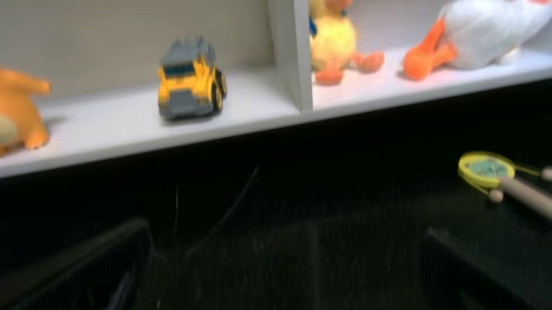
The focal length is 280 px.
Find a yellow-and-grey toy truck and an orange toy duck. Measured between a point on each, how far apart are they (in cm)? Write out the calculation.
Yellow-and-grey toy truck: pixel (191, 77), depth ≈ 28.0 cm
Orange toy duck: pixel (17, 108), depth ≈ 27.3 cm
Difference in the image plane ≈ 17.3 cm
Depth difference = 28.0 - 27.3 = 0.7 cm
Distance = √(difference in the image plane² + depth difference²) = √(17.3² + 0.7²) = 17.3 cm
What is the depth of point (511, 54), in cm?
31.1
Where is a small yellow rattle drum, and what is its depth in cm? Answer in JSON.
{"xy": [495, 172], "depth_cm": 29.5}
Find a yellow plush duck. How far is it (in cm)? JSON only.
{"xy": [335, 43], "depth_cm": 33.2}
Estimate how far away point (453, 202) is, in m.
0.283
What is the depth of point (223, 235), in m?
0.288
